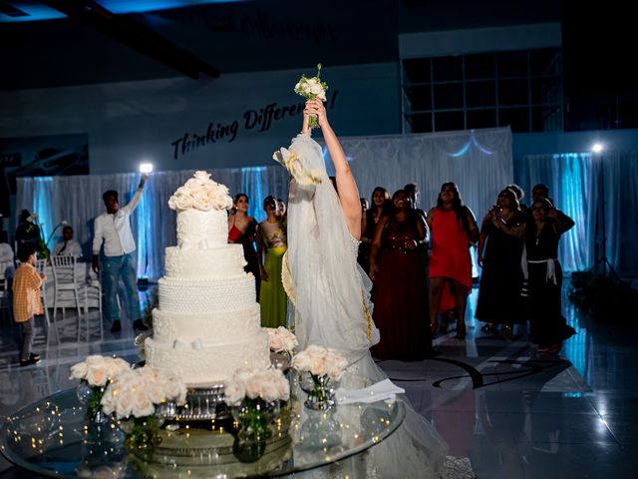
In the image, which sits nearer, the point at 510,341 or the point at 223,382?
the point at 223,382

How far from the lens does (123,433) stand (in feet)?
9.09

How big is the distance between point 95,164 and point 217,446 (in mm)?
16292

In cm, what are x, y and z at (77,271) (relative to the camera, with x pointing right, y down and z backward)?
(-401, 54, -1099)

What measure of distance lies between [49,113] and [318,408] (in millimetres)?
17097

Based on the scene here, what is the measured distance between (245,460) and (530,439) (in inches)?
106

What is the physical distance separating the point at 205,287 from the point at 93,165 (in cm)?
1579

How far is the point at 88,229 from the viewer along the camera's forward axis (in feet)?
52.1

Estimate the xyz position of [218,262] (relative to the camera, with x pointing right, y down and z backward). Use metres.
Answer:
(-0.47, 0.11, -3.09)

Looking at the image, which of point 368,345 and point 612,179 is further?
point 612,179

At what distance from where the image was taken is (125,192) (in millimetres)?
15578

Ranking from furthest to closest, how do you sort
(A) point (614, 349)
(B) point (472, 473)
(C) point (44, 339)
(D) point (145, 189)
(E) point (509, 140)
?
(D) point (145, 189), (E) point (509, 140), (C) point (44, 339), (A) point (614, 349), (B) point (472, 473)

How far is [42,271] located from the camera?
10367 mm

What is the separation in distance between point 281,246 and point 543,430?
392cm

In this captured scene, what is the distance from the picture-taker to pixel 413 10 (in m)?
13.2

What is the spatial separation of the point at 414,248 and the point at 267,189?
27.9 feet

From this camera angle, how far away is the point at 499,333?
8.24 meters

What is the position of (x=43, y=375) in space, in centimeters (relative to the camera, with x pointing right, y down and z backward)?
(-279, 138, -671)

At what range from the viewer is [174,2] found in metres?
11.3

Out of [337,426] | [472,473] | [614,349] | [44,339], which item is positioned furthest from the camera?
[44,339]

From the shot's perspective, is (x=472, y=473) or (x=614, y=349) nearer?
(x=472, y=473)

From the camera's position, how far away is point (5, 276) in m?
10.5

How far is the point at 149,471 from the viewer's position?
2.39 m
